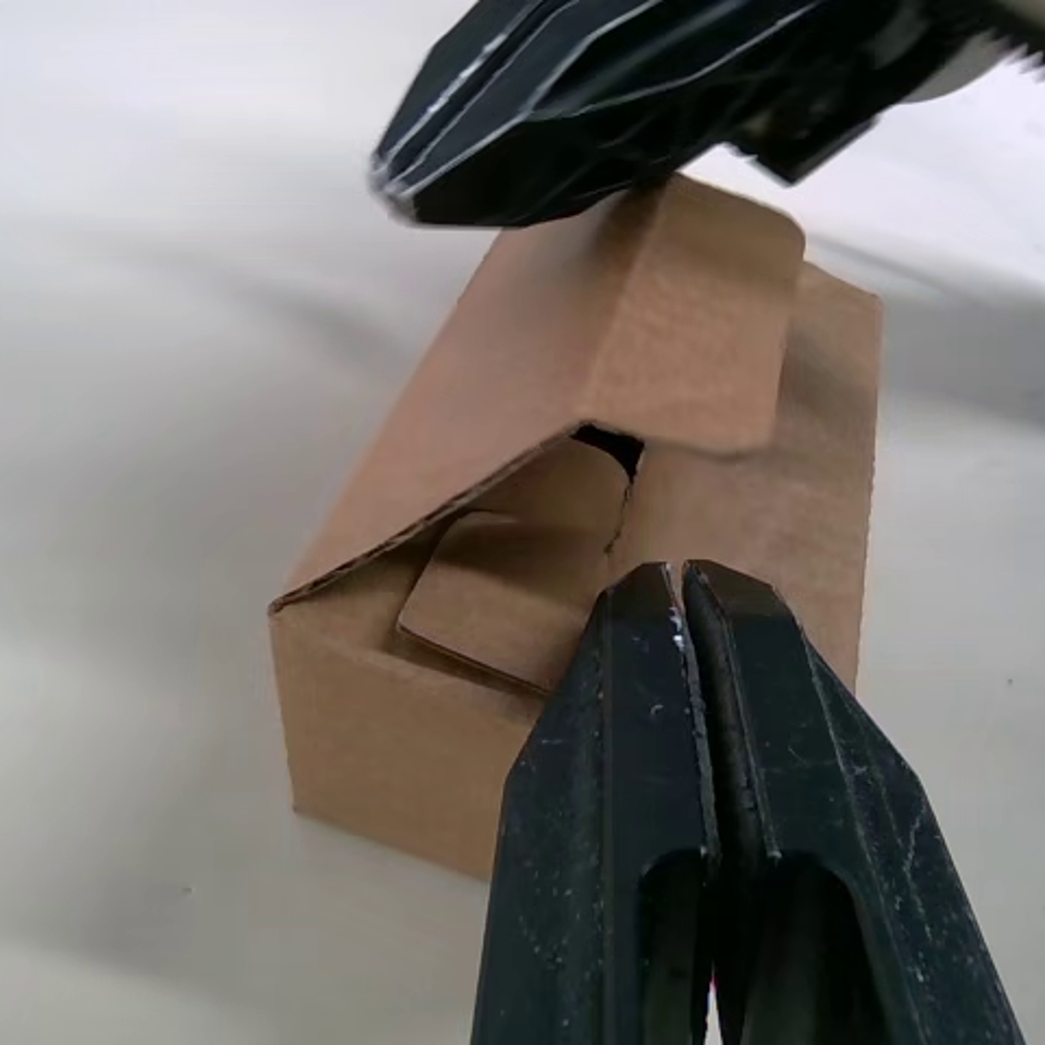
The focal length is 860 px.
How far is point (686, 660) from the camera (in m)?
0.073
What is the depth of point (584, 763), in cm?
6.3
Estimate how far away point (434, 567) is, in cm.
9.7
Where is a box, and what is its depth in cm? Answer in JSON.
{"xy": [643, 386], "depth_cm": 9.7}
